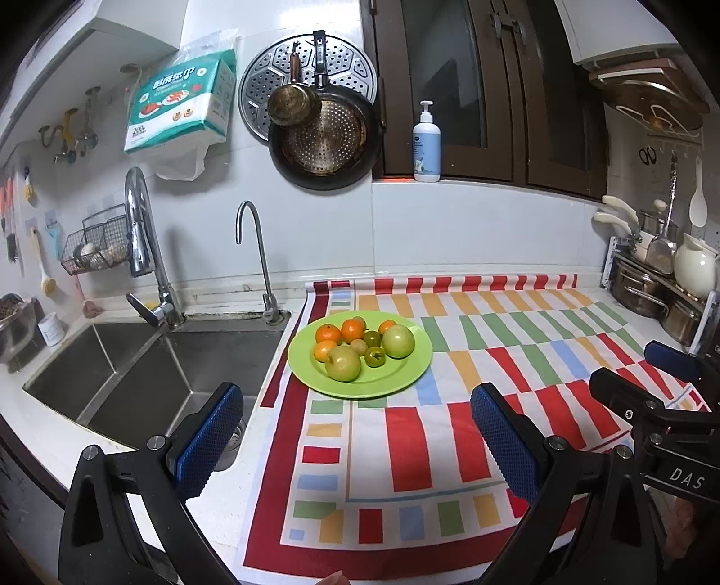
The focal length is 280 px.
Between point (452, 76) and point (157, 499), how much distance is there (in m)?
0.791

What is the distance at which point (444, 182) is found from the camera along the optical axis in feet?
1.762

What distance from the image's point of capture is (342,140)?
45.3cm

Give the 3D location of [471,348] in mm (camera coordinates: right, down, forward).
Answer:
(188, 71, 422)

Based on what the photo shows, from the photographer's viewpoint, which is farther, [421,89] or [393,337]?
[421,89]

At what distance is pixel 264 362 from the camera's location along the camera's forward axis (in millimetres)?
575

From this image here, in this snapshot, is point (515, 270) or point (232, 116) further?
point (515, 270)

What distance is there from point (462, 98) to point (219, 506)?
86.2cm

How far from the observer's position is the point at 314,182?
510 mm

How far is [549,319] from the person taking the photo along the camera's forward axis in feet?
1.571

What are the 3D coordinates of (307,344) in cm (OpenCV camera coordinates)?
(-7.9, 6.2, 43.5)

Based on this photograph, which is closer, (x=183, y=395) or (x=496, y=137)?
(x=496, y=137)

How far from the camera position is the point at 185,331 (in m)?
0.552

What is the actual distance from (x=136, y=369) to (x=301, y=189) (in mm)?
530

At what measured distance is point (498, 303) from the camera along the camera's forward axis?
0.557m

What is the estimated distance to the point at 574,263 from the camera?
0.600m

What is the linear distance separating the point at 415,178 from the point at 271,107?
1.121 ft
